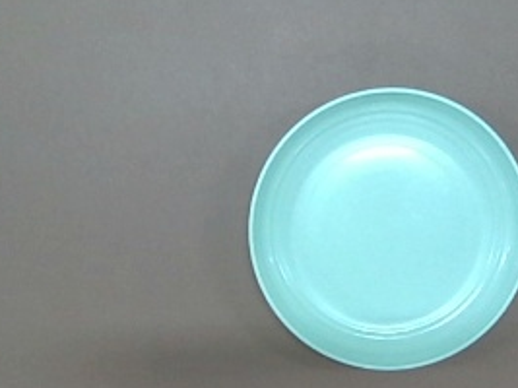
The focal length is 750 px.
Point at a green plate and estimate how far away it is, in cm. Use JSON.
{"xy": [390, 206], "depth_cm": 53.8}
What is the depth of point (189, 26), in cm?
53.1
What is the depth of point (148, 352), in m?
0.56
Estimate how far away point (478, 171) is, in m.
0.53
